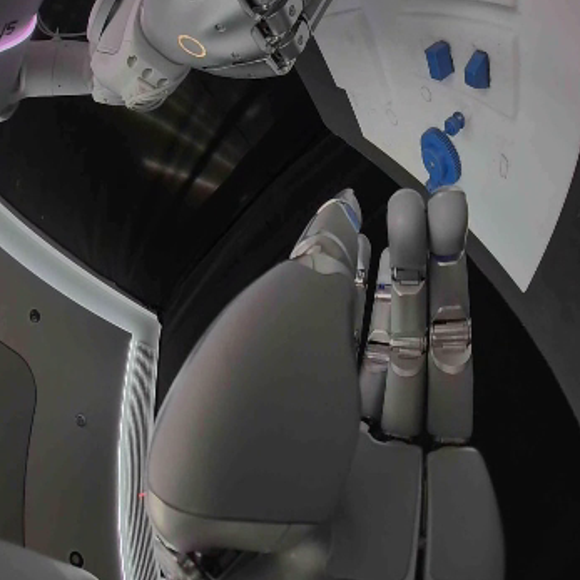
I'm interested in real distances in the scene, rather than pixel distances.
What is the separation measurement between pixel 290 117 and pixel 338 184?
0.369 meters

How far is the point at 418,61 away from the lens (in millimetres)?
146

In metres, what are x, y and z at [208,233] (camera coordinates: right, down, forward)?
(-0.466, -0.257, 1.225)

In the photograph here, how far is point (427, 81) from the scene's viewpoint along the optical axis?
0.507ft

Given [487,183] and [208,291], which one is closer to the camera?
[487,183]

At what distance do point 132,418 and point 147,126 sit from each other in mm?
1333

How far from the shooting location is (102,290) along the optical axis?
48.33 inches

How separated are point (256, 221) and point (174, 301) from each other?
2.612 feet

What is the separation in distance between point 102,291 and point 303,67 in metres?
1.566

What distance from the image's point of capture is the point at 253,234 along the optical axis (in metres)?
1.030

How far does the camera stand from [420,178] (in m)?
0.293

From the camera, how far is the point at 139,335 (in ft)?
4.463

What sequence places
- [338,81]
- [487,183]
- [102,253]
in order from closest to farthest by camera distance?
[487,183], [338,81], [102,253]

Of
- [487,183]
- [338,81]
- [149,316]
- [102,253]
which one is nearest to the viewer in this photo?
[487,183]

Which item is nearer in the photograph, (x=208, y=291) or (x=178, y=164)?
(x=178, y=164)

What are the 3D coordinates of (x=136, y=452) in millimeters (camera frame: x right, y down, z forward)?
(-973, 809, 1096)

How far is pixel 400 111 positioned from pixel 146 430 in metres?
1.690

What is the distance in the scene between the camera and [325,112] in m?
0.554

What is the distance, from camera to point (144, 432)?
1176 mm

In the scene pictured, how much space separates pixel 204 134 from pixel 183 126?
102 millimetres

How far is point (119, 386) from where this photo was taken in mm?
1160

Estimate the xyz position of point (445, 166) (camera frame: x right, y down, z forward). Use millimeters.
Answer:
(165, -107, 193)
